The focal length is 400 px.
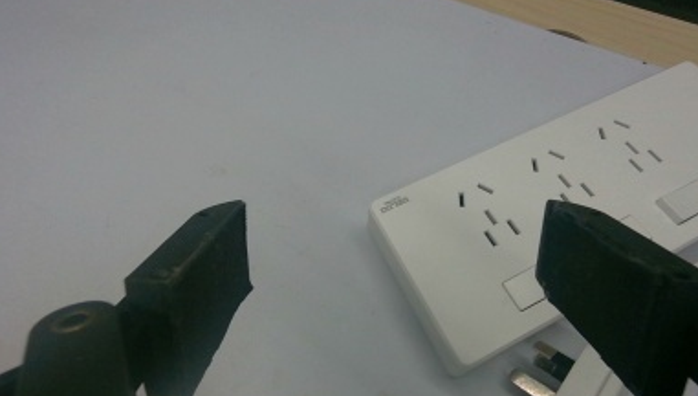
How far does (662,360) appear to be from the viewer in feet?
0.22

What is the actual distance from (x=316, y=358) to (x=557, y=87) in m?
0.23

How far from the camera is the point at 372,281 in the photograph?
200 millimetres

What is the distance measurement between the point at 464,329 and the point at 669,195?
4.73 inches

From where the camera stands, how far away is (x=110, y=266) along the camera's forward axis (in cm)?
21.2

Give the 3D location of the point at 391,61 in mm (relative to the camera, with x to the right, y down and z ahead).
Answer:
(30, -96, 280)

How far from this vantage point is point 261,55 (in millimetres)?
291

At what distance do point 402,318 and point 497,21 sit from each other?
236 millimetres

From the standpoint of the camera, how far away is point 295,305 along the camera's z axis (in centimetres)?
19.6

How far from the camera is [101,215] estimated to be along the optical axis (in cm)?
22.8

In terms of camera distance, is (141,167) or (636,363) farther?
(141,167)

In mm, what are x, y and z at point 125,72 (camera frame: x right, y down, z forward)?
(-161, -91, 289)

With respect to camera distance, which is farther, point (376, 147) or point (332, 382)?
point (376, 147)

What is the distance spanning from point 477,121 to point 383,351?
15.0 cm

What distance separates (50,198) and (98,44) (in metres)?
0.14

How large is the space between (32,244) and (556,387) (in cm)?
27.6

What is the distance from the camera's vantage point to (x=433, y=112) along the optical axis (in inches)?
9.99

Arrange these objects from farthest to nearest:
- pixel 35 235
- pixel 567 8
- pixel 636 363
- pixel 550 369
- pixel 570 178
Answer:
pixel 567 8 → pixel 35 235 → pixel 570 178 → pixel 550 369 → pixel 636 363

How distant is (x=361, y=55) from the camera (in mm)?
285

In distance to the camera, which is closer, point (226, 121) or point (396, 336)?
point (396, 336)

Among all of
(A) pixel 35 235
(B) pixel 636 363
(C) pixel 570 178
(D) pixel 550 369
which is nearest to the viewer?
(B) pixel 636 363

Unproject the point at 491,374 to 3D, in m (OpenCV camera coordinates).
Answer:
(0.064, 0.079, 0.175)

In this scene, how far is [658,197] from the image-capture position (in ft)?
0.61
